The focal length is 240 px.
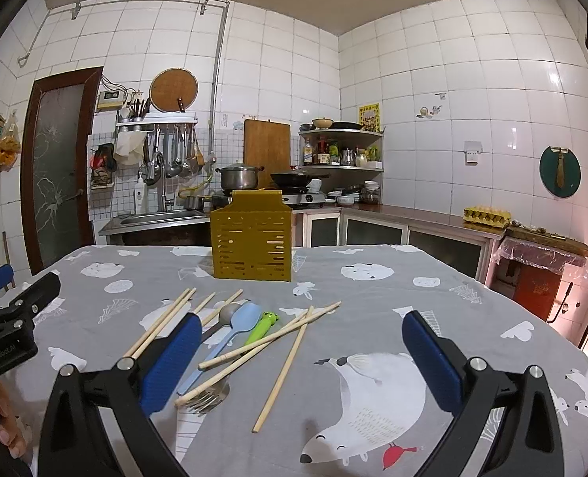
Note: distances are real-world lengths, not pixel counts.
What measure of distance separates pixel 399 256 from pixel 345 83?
7.708ft

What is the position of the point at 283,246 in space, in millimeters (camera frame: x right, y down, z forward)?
(-19, 15, 444)

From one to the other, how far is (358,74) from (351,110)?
1.382 ft

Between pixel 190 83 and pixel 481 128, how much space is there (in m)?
2.143

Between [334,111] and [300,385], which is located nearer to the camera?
[300,385]

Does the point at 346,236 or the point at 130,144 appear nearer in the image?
the point at 130,144

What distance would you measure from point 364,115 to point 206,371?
7.926 ft

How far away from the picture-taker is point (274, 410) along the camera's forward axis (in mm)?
169

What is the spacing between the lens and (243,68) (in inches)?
64.75

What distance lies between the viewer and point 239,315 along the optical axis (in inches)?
11.96

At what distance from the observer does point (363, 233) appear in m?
1.607

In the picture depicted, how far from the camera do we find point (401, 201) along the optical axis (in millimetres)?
1914

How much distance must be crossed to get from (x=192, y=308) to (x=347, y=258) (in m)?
0.372

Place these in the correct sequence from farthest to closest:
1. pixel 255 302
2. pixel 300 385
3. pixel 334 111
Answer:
pixel 334 111 > pixel 255 302 > pixel 300 385

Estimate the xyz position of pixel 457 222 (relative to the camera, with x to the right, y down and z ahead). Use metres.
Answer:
(0.950, -0.094, 1.185)

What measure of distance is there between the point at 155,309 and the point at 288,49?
244.6 centimetres

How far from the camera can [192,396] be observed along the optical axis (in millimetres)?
171

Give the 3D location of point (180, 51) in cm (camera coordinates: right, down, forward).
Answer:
(-88.9, -144.7, 131.2)

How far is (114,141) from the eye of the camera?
121.5 centimetres

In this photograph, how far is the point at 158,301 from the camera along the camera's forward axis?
0.346 metres

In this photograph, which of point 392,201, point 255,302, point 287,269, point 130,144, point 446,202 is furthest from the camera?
point 392,201

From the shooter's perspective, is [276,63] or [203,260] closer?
[203,260]

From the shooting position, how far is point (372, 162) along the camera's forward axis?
1.972 m
